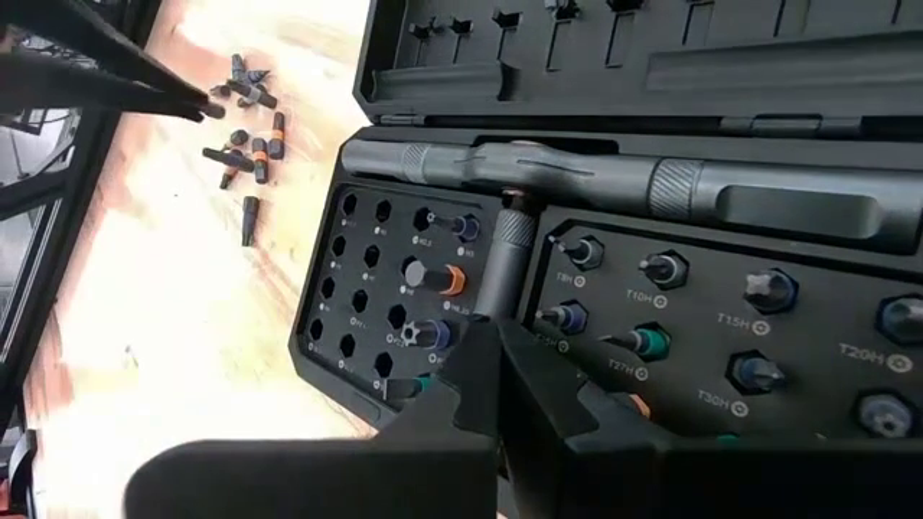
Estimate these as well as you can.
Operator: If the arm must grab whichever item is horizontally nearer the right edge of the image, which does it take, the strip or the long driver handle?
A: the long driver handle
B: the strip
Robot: A: the long driver handle
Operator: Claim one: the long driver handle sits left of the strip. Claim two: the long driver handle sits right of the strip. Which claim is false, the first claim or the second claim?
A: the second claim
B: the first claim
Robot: B: the first claim
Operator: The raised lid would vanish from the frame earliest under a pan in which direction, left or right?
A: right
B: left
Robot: B: left
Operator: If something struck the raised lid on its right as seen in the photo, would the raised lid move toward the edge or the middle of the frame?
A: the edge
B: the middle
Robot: B: the middle
